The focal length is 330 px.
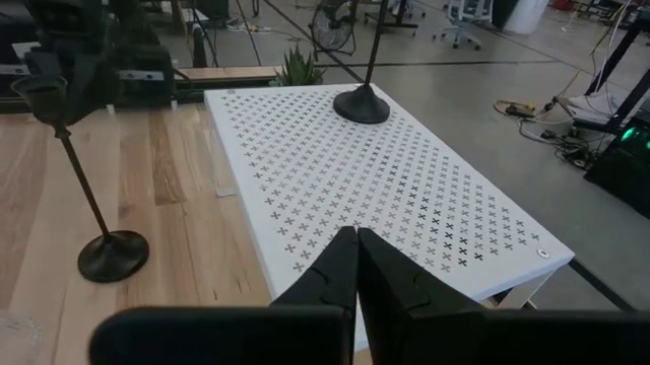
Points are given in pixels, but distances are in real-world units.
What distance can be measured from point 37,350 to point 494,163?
7.988ft

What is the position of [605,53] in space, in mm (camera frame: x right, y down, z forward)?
(2444, -1138, 2861)

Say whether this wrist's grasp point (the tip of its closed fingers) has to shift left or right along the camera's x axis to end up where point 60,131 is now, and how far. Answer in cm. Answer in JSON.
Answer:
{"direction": "left", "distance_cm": 22.1}

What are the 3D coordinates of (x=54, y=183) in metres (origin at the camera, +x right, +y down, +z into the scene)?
(-0.365, -0.001, 0.442)

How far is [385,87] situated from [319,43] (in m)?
0.941

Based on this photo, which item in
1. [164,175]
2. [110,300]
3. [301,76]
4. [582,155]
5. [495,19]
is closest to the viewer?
[110,300]

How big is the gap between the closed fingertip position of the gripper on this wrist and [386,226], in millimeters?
145

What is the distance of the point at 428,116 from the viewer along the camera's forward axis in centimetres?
269.0

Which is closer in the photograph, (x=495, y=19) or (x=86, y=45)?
(x=86, y=45)

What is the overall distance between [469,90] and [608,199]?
1.572 meters

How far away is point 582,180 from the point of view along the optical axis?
223.9cm

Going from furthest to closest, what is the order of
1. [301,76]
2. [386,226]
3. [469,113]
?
[469,113]
[301,76]
[386,226]

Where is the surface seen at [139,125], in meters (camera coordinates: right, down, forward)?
(-0.326, -0.103, 0.577)

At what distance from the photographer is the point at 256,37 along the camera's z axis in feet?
11.626

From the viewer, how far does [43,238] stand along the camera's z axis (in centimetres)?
37.4

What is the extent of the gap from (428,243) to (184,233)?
301 millimetres

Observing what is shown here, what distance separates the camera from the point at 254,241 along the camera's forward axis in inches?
9.01

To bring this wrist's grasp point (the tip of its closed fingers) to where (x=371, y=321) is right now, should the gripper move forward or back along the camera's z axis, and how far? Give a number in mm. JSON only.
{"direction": "back", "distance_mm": 26}

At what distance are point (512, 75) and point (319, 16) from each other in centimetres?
229.0

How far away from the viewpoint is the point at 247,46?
3293 millimetres

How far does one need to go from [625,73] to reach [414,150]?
172.13 inches

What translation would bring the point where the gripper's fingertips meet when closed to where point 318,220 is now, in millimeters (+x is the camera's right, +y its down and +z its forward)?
(-16, 9, 135)

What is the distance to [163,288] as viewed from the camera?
1.145 feet

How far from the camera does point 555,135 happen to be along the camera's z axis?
2.681 m

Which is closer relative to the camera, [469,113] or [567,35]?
[469,113]

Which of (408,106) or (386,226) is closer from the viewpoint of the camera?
(386,226)

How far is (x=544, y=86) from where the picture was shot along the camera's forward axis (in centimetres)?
362.2
